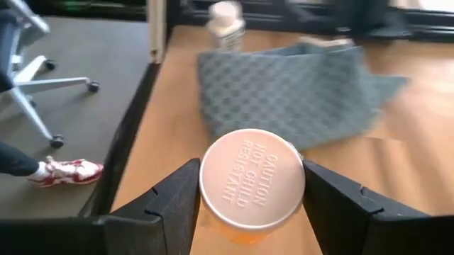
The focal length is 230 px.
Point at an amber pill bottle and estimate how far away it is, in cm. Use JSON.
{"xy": [252, 185], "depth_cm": 9.2}
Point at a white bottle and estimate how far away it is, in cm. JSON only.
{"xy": [227, 20], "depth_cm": 32.6}
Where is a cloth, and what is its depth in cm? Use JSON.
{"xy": [291, 92], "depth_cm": 29.2}
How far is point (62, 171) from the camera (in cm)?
107.6
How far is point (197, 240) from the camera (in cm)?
24.4
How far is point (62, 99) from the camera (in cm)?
139.6
